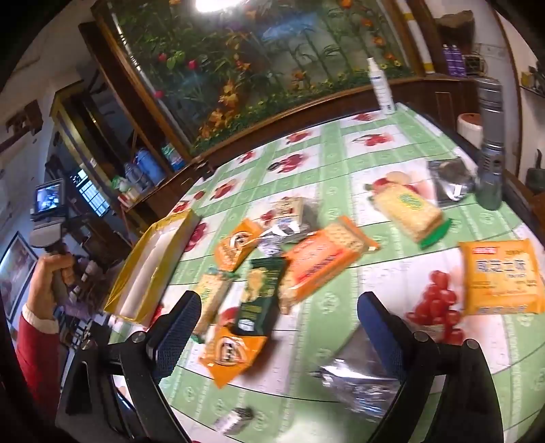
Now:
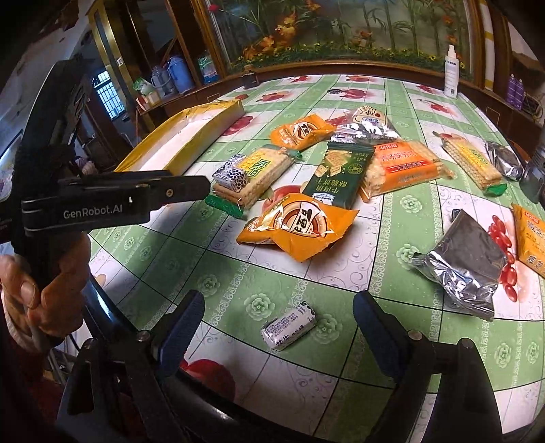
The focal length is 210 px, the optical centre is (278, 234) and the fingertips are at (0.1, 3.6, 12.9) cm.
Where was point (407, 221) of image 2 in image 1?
[323, 324]
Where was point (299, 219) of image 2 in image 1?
[227, 350]
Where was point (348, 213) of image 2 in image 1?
[259, 339]
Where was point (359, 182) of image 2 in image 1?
[274, 301]
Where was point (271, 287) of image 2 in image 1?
[224, 394]
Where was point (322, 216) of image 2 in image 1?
[240, 346]
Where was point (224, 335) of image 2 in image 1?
[202, 426]
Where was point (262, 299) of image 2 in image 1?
[220, 402]
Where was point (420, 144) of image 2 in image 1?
[339, 223]
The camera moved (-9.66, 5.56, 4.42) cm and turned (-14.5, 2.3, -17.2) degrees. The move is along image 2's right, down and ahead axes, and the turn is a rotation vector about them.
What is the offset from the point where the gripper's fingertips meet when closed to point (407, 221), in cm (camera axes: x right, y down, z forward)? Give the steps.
Same point in image 1: (323, 324)
Lens distortion: too large to triangulate
Depth ≈ 15.6 cm
Right of the camera ≈ 11.2 cm
Down from the camera ≈ -1.2 cm
From the fingertips = (right, down, depth) - fingertips = (11.2, -1.2, 15.6) - (0.1, 3.6, 12.9) = (11.1, -4.8, 2.7) cm
Between the fingers? no
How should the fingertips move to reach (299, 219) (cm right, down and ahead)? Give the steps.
Same point in image 1: (227, 350)
Lens distortion: too large to triangulate
Depth ≈ 15.2 cm
Right of the camera = (x - centre x) × depth / focal length = (299 - 278) × 15.2 / 210 = 1.5 cm
Down from the camera = (y - centre y) × depth / focal length = (219 - 234) × 15.2 / 210 = -1.1 cm
From the fingertips = (right, down, depth) - fingertips = (1.5, -1.1, 15.2) - (0.1, 3.6, 12.9) = (1.4, -4.7, 2.3) cm
Between the fingers? no
